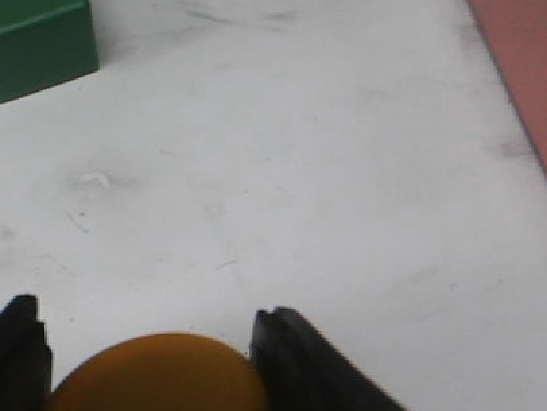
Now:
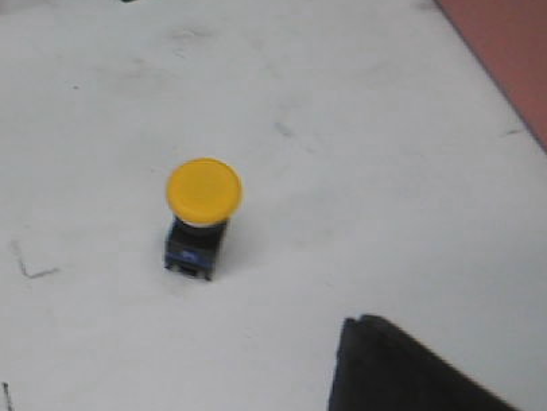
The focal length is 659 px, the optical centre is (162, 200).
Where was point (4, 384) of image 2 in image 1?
out of view
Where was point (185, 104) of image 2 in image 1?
[76, 331]
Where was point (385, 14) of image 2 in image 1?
[442, 159]
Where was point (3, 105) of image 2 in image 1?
out of view
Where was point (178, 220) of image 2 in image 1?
out of view
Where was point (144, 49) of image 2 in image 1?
[20, 205]
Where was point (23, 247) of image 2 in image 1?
out of view
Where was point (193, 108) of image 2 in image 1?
[90, 340]
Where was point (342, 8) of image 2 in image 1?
[370, 142]
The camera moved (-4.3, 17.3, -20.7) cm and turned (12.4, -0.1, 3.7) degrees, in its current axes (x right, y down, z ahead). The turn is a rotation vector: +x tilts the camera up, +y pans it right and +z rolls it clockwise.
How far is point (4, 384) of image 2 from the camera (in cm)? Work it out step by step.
In image 1: out of view, so can't triangulate
Depth by eye ≈ 35.5 cm
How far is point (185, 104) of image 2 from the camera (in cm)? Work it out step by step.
In image 1: (76, 331)
Lens distortion: small
Corrected for the turn = (76, 331) rotated by (-12.4, 0.1, -3.7) degrees = (85, 494)
Shift in y = 494 - 104 = 390 px
Pixels from centre = 494 - 200 = 294 px
Depth = (focal length · move down - pixels from centre · move ahead) / shift = (659 · 17.3 - 294 · (-20.7)) / 390 = (11400.7 - (-6085.8)) / 390 = 17486.5 / 390 = 44.8 cm
